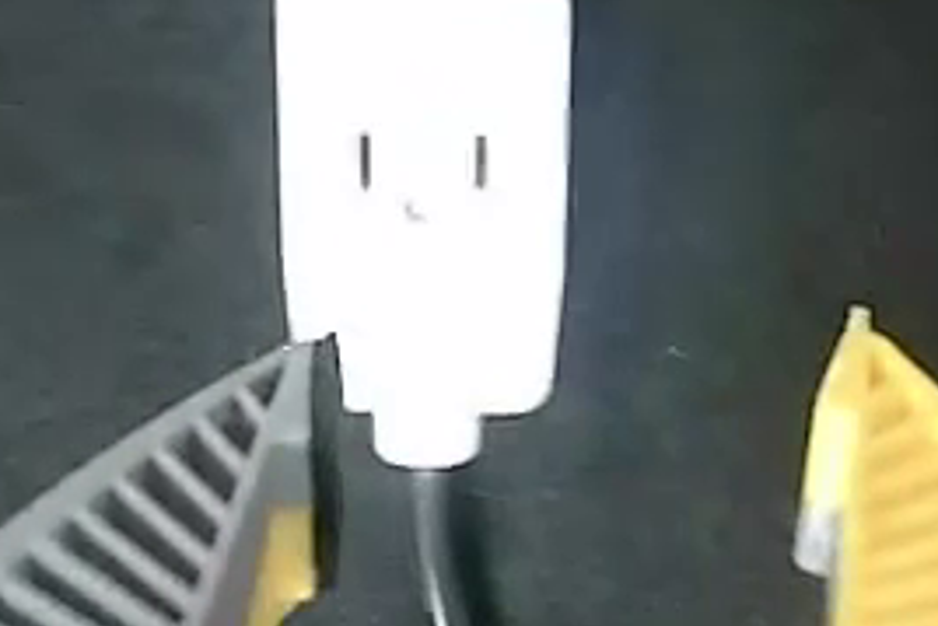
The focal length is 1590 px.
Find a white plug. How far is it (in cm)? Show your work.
Pixel: (425, 57)
Endpoints: (281, 208), (565, 208)
Size in the image = 565 - 281 = 284 px
Real size ~ 3.0 cm
Depth = focal length * real size / size in the image = 1590 * 3.0 / 284 = 16.8 cm
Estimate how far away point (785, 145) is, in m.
0.180
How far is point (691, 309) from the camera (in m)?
0.185
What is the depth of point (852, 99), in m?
0.178
